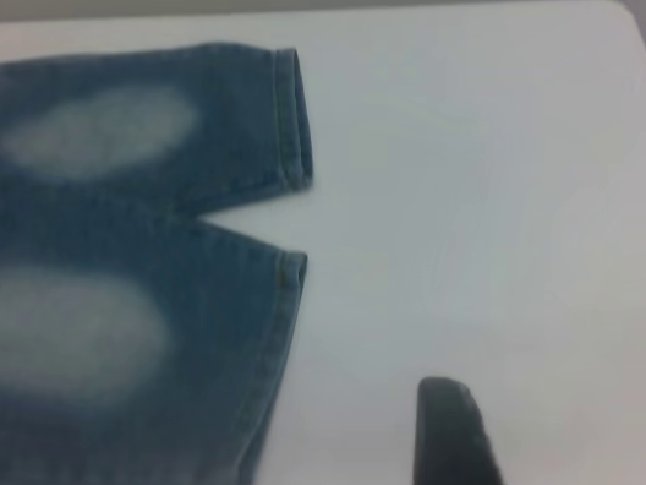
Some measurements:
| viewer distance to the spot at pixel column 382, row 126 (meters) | 0.636 |
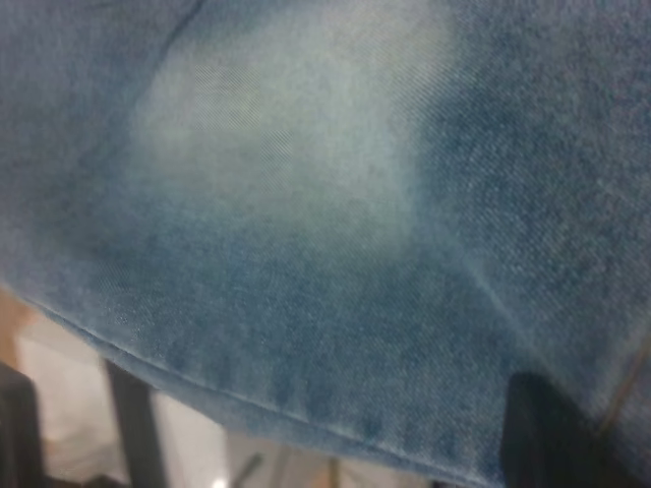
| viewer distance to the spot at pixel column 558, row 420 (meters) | 0.103 |
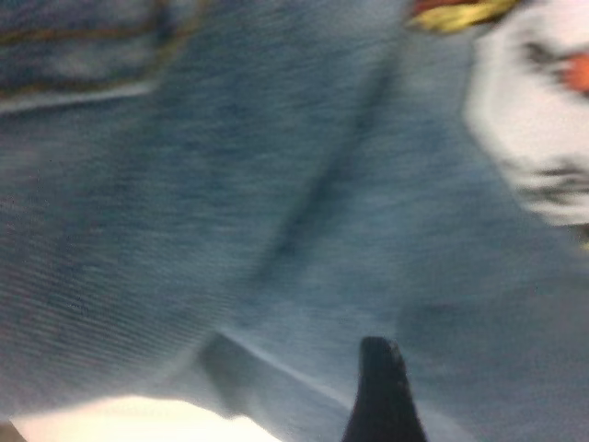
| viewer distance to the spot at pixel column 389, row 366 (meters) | 0.109 |
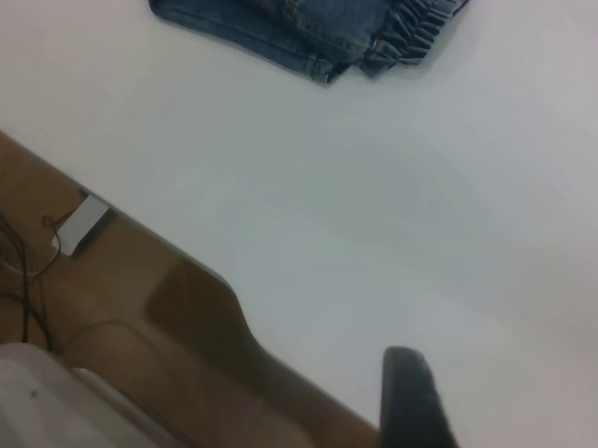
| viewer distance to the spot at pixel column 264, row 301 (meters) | 0.408 |
